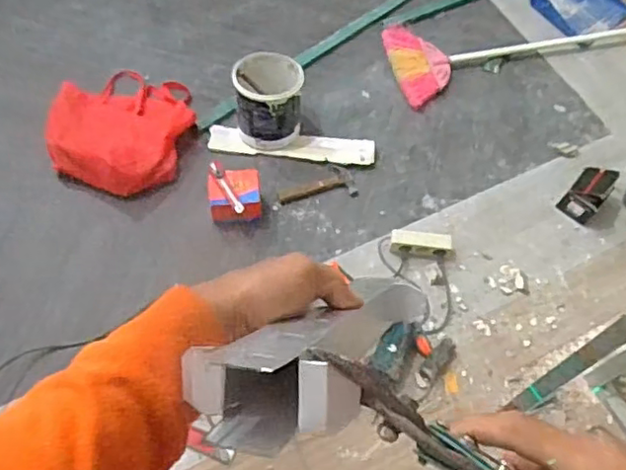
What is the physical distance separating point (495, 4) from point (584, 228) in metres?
0.813

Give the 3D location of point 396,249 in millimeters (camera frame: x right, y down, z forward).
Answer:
(212, 36, 1564)

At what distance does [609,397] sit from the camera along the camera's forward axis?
4.677 feet

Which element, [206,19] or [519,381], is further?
[206,19]

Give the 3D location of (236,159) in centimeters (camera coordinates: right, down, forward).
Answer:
(-20.6, -20.3, 165.6)

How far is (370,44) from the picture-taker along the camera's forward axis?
187.0cm

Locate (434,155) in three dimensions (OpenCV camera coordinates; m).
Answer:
(0.349, -0.227, 1.762)

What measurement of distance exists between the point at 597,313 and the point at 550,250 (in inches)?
8.00

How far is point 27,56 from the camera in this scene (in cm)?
187.2

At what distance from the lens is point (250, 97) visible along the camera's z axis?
1.577 m

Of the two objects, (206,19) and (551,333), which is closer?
(551,333)

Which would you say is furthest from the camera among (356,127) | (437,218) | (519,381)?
(356,127)

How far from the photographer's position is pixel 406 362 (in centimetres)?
137.4

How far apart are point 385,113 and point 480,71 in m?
0.334

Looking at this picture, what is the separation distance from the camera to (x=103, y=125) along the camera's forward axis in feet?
5.387

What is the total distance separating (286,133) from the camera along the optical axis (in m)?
1.667

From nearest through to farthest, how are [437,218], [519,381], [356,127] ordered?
[519,381], [437,218], [356,127]

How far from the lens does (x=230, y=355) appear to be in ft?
0.914

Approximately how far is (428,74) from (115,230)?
3.249 feet

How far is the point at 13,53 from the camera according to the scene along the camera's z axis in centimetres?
188.3

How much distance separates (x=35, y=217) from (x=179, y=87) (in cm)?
53.4

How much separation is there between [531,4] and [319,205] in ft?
3.404

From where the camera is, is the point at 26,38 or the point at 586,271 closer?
the point at 586,271
